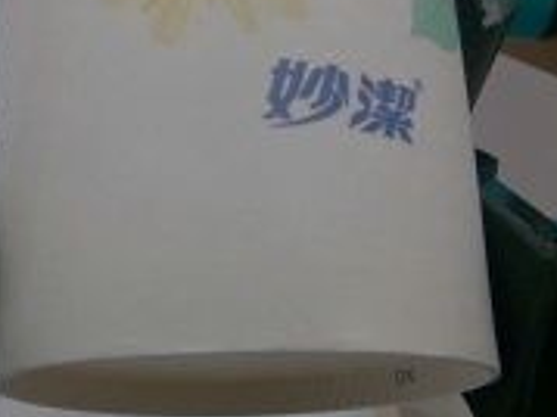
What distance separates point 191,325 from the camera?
62mm

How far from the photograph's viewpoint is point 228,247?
0.203 feet

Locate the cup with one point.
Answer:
(222, 113)

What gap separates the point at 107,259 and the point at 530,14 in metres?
0.099

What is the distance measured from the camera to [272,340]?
6.3 centimetres

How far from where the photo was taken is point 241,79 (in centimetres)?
6.5

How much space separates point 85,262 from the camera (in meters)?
0.063

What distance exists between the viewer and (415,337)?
2.67 inches

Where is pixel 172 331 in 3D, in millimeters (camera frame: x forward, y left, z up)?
(62, 10, -11)

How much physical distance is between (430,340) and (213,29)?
3.6 cm

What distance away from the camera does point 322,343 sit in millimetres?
64

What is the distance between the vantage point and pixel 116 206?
0.205ft

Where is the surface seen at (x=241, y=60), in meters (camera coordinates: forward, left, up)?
(0.065, 0.004, 0.014)
